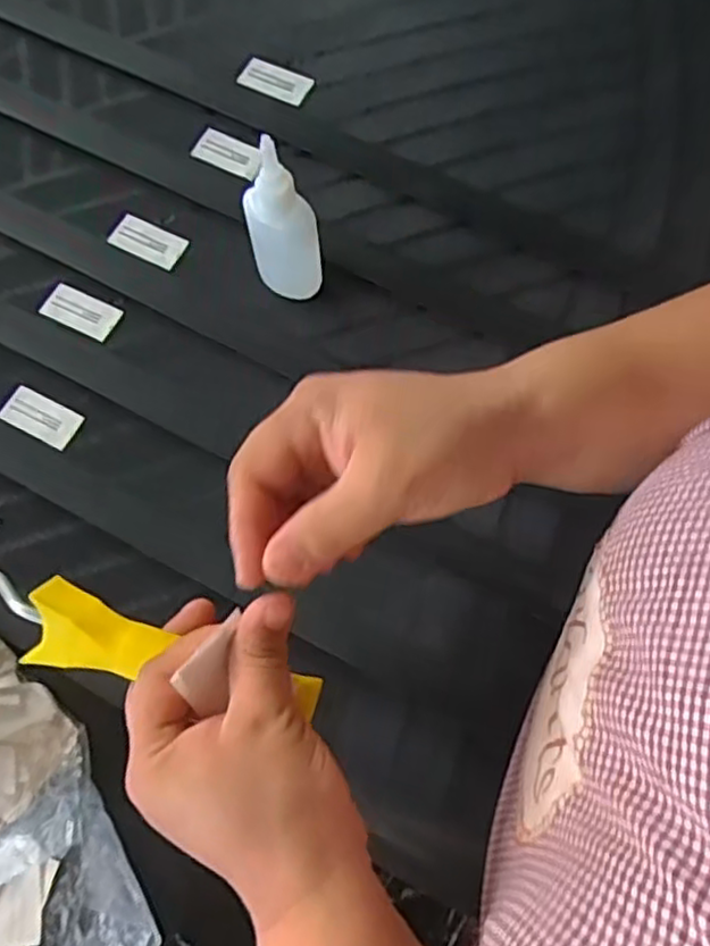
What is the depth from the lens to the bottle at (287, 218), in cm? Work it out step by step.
Edge pixels: (262, 134), (303, 301)
Actual size parallel to the image plane ≈ 10.3 cm
Size in pixels = sqrt((303 - 262)^2 + (301 - 134)^2) = 172 px
Focal length ≈ 770 px
Distance from the camera = focal length * actual size / size in pixels = 770 * 10.3 / 172 = 46.1 cm
